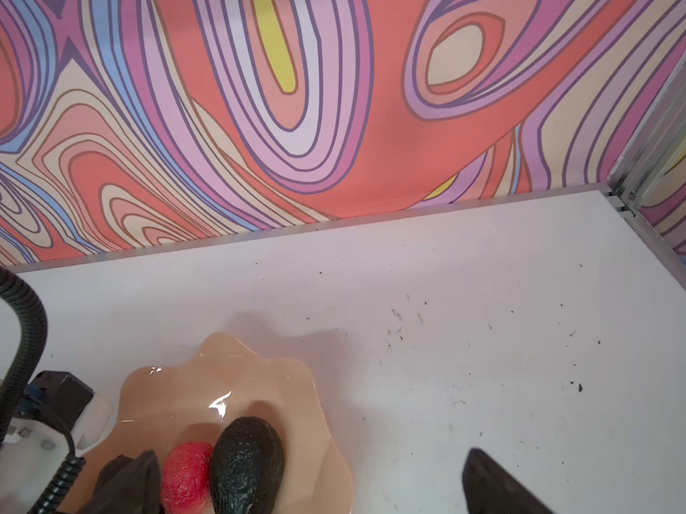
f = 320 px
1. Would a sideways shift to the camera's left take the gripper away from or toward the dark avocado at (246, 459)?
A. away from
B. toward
B. toward
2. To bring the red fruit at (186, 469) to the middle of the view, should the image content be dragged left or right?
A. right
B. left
A. right
